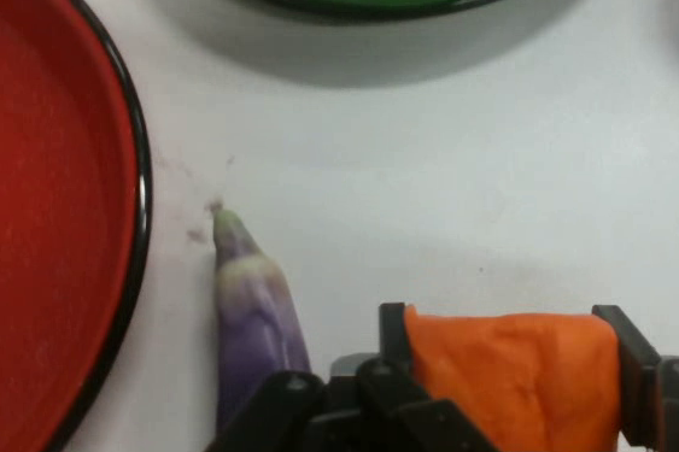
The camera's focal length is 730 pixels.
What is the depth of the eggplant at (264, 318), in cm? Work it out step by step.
Physical span ≈ 2.4 cm
Edge pixels: (218, 320), (297, 318)
Apparent span = √((297 − 218)² + (320 − 318)²) = 79 px
Distance = focal length × physical span / apparent span = 730 × 2.4 / 79 = 22.2 cm
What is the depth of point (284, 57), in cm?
27.4
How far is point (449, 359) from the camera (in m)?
0.151
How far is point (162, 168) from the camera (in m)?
0.265
